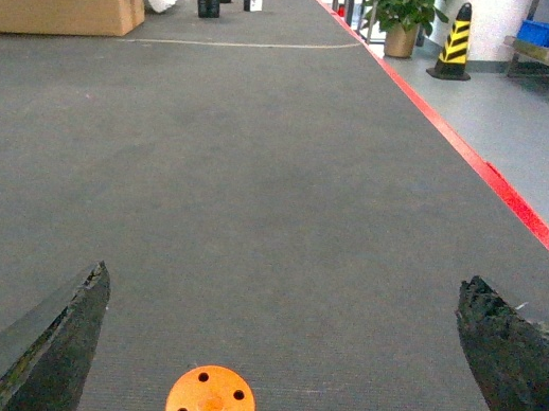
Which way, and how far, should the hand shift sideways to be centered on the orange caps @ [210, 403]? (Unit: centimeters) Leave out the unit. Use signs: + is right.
-1.8

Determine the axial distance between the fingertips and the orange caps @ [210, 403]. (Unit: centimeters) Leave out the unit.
5.8

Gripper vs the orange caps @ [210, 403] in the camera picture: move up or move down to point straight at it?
down

